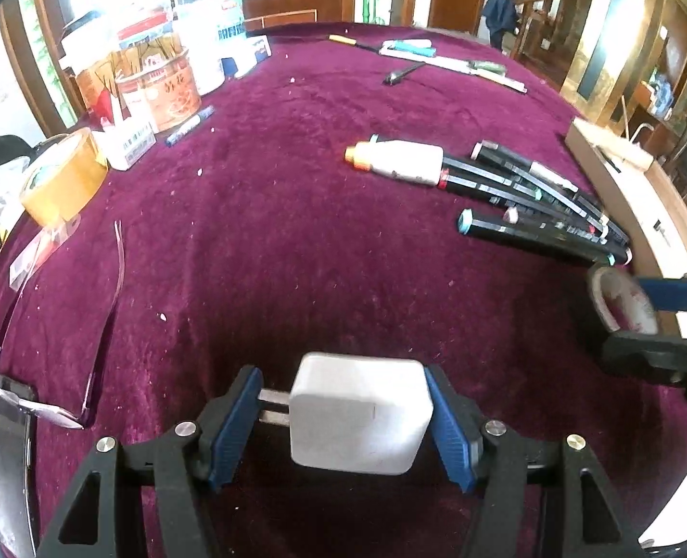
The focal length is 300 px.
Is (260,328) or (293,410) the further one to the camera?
(260,328)

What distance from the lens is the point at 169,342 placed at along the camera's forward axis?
0.14 metres

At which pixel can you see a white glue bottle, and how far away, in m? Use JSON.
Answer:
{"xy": [402, 163], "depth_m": 0.196}

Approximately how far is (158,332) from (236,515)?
108 millimetres

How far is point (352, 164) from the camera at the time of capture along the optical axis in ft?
0.72

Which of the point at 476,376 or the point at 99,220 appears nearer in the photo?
the point at 476,376

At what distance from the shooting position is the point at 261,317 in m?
0.15

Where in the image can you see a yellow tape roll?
[61,178]

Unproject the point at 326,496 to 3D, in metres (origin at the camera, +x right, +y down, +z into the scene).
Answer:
(-0.007, 0.098, 0.108)

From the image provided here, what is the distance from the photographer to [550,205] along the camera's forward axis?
0.19 meters

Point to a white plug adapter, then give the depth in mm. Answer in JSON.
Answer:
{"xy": [359, 413], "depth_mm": 92}

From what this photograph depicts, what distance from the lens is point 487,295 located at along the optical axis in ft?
0.54

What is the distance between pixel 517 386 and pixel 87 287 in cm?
29.0

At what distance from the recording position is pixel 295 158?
220 mm

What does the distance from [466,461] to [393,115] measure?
0.29m

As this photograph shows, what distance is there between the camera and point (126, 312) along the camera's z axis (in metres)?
0.15

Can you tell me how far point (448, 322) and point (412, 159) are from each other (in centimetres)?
11.5

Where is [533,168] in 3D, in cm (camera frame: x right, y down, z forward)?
(18.0, -10.7, 22.6)

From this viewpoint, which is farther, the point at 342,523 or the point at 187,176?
the point at 187,176

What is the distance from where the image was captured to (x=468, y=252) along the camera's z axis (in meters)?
0.18
